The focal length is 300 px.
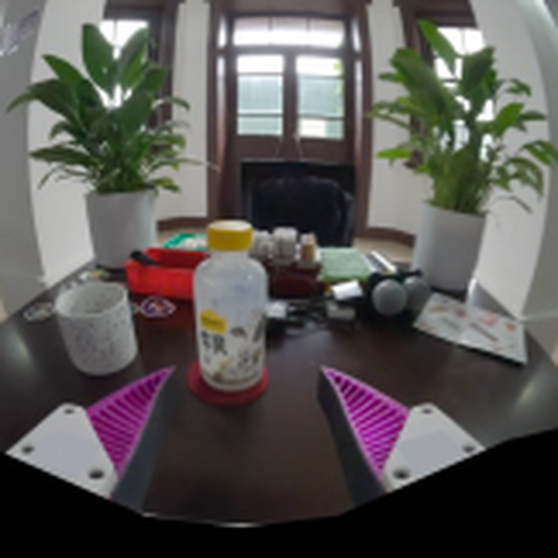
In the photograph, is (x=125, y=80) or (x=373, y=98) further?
(x=373, y=98)

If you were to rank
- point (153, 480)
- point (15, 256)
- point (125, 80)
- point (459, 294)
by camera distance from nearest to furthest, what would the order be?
point (153, 480) < point (125, 80) < point (459, 294) < point (15, 256)

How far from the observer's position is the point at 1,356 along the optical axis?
26.5 cm

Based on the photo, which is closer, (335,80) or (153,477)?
(153,477)

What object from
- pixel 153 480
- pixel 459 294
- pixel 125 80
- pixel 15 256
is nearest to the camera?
pixel 153 480

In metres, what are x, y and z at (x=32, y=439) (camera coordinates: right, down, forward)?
(-0.078, 0.057, 0.062)

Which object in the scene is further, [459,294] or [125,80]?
[459,294]

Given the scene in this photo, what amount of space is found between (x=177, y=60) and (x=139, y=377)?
142.08 inches

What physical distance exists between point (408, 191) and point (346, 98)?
1315mm

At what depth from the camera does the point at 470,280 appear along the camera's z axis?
545 millimetres

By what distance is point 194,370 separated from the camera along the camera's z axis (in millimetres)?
320

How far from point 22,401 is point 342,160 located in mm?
3710

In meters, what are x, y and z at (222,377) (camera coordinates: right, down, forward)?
(-0.054, 0.098, 0.286)

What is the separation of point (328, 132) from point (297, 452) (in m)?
3.64

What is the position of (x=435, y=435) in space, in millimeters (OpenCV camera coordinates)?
(55, 54, 82)

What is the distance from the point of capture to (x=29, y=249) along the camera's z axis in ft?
3.19

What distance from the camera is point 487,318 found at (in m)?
0.44

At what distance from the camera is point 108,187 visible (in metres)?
0.52

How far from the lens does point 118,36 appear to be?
222.0 cm

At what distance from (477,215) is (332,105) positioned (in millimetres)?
3281

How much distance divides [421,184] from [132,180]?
3322 millimetres

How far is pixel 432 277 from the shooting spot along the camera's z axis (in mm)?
560

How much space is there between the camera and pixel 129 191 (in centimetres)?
53.6
